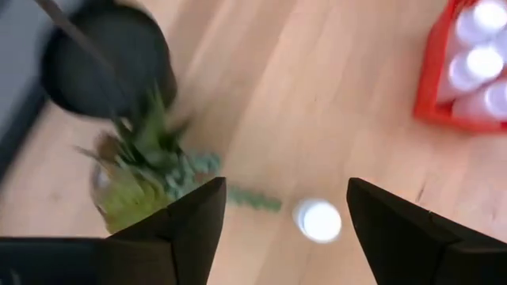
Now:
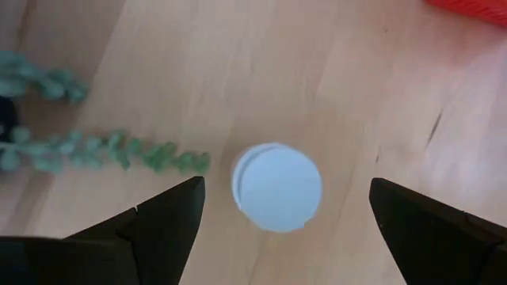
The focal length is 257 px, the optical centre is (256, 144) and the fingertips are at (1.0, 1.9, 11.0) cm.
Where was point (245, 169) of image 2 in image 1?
[305, 213]
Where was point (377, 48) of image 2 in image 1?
[382, 143]
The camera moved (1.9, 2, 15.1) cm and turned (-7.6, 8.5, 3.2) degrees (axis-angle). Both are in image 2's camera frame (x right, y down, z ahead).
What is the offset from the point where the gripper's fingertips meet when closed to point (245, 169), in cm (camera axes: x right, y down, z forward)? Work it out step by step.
In image 1: (305, 213)
Lens distortion: small, but there's too little parallax to triangulate reliably
Estimated depth ≈ 10.9 cm
Right of the camera = (x - centre x) * depth / focal length = (245 - 256) * 10.9 / 257 = -0.5 cm
Down from the camera = (y - centre y) * depth / focal length = (169 - 144) * 10.9 / 257 = 1.1 cm
Offset = (right, down, depth) - fingertips = (-0.5, 1.1, 10.9) - (1.0, 1.9, 11.0) = (-1.5, -0.8, -0.1) cm
Would the fingertips close on that exact spot? yes
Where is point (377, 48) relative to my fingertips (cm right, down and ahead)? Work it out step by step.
In image 1: (382, 143)
Lens distortion: small
Without the rotation = (382, 143) rotated by (7.6, -8.5, -3.2) degrees = (337, 104)
Parallax in y = 104 - 48 = 56 px
Pixels from centre = 104 - 144 = -40 px
Depth = (focal length * move down - pixels from centre * move ahead) / parallax = (257 * 2 - (-40) * 15.1) / 56 = (514 - (-604)) / 56 = 1118 / 56 = 20.0 cm
Right of the camera = (x - centre x) * depth / focal length = (377 - 256) * 20.0 / 257 = 9.4 cm
Down from the camera = (y - centre y) * depth / focal length = (48 - 144) * 20.0 / 257 = -7.5 cm
Offset = (right, down, depth) - fingertips = (9.4, -7.5, 20.0) - (1.0, 1.9, 11.0) = (8.4, -9.4, 9.0) cm
Would the fingertips close on that exact spot? no
